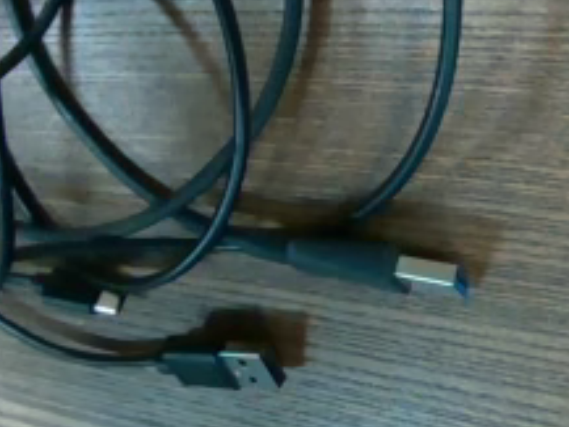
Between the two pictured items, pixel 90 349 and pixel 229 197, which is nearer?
pixel 229 197

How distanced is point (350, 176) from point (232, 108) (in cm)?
2.9

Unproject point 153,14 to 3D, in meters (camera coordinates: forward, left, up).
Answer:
(0.207, 0.030, 0.046)

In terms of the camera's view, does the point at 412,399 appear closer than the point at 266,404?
Yes

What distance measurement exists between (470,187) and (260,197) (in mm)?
51

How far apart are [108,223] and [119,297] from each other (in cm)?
1.9

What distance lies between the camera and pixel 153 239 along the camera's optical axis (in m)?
0.216

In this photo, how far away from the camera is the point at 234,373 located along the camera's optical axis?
0.663ft

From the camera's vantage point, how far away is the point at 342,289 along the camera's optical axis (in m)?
0.190

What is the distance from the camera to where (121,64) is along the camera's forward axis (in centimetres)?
21.4

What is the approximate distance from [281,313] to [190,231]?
3.0 cm

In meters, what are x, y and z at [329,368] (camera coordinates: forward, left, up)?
(0.195, -0.011, -0.036)

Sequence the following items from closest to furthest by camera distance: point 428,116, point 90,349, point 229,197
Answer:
point 428,116 → point 229,197 → point 90,349

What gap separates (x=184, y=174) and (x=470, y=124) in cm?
7.3

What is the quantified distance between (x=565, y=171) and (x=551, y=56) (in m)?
0.022

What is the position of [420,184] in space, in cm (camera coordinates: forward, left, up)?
(17.7, -2.9, 0.6)

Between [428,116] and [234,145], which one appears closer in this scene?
[428,116]

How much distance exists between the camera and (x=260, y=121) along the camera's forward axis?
0.622 ft

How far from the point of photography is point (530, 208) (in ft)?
0.541

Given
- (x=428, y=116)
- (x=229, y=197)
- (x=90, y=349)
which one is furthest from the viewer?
(x=90, y=349)

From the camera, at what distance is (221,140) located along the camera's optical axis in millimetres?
202

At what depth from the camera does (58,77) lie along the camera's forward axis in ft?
0.739

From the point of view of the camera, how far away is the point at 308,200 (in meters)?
0.192
